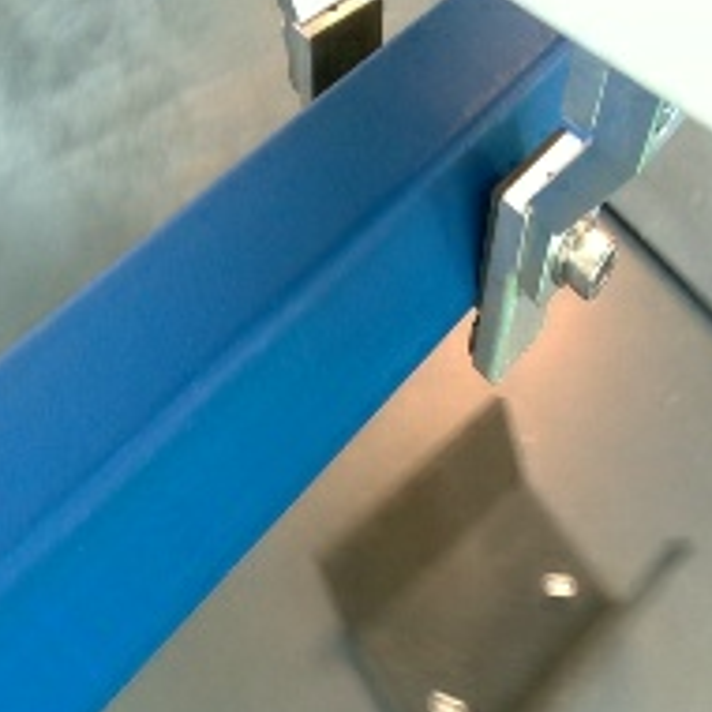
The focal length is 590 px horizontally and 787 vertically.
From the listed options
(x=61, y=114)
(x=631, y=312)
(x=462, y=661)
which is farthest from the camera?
(x=631, y=312)

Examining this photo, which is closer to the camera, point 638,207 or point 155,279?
point 155,279

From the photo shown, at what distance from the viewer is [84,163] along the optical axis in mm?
328

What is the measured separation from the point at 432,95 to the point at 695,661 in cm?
27.1

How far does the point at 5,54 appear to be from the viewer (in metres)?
0.312

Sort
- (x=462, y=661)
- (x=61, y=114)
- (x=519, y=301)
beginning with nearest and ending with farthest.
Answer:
(x=519, y=301) < (x=462, y=661) < (x=61, y=114)

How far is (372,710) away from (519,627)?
7.9 centimetres

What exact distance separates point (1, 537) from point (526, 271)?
0.103 m

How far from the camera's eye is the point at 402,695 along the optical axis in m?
0.276

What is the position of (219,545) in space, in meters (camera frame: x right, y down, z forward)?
(-0.027, 0.028, 0.117)

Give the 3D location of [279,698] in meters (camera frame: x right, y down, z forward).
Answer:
(-0.037, 0.125, 0.283)

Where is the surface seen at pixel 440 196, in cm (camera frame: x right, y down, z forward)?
(1.8, -2.6, 12.6)

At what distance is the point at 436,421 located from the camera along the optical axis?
0.354 meters

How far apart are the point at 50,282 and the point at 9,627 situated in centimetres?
26.3

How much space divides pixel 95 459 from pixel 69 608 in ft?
0.066

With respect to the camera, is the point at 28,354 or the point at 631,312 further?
the point at 631,312

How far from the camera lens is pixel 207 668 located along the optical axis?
290 mm

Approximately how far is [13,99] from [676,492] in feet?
1.305

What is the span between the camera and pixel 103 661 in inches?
4.22

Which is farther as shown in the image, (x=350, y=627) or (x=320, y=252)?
(x=350, y=627)

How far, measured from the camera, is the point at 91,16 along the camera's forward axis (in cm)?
32.8

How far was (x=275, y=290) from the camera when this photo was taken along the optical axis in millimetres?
109

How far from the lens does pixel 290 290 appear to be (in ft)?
0.360
